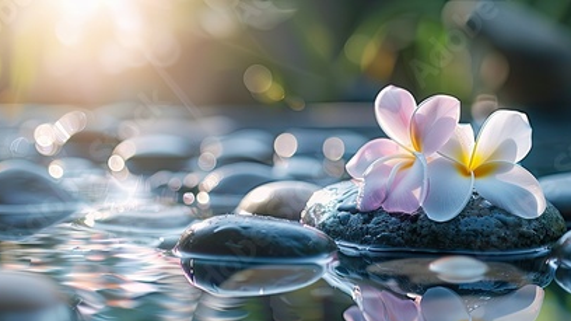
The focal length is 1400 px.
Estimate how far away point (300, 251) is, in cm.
75.7
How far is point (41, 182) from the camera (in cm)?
95.3
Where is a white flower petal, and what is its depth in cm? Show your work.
Position in the image: (510, 188)
Edges: (475, 170), (545, 208)
Size in pixels = sqrt((545 - 475)^2 + (208 - 170)^2) = 80 px
Actual size ≈ 4.4 cm
Distance from the camera = focal length * actual size / size in pixels = 1400 * 4.4 / 80 = 77.0 cm
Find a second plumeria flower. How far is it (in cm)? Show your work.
Position in the image: (402, 150)
Edges: (370, 210), (434, 96)
Size in pixels = sqrt((434 - 370)^2 + (210 - 96)^2) = 131 px
Actual size ≈ 7.3 cm
Distance from the camera = focal length * actual size / size in pixels = 1400 * 7.3 / 131 = 78.0 cm
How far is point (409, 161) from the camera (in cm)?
77.9
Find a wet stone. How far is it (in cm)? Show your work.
Position in the image: (427, 231)
Edges: (304, 215), (564, 231)
Size in pixels = sqrt((564 - 304)^2 + (231 - 215)^2) = 260 px
Actual size ≈ 14.8 cm
Distance from the camera = focal length * actual size / size in pixels = 1400 * 14.8 / 260 = 79.7 cm
